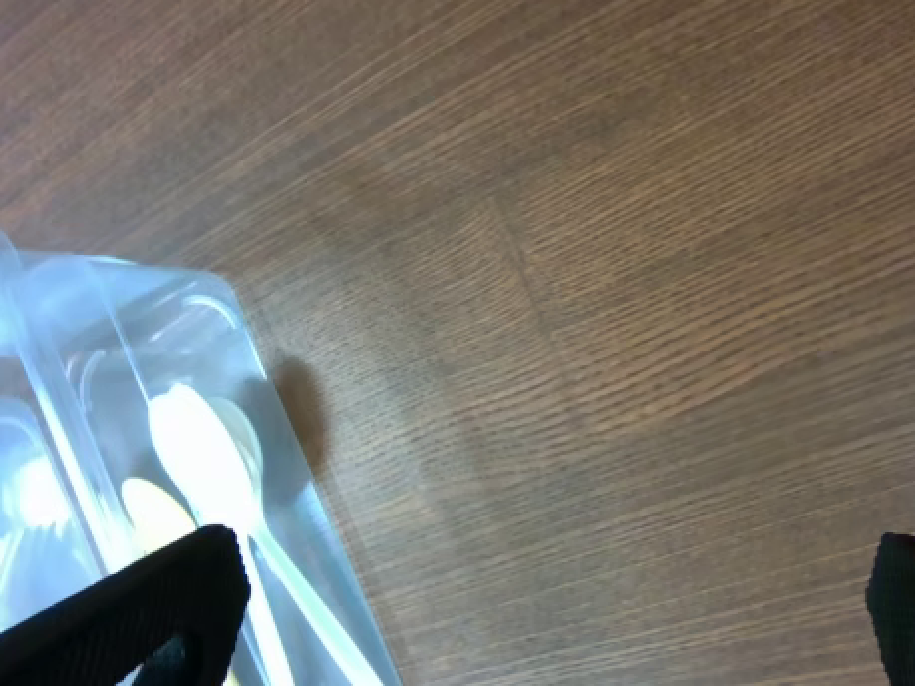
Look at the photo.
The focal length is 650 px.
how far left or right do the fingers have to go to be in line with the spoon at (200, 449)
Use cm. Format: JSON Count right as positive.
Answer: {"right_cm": -14.3}
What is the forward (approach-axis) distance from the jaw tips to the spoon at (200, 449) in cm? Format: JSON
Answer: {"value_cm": 13.9}
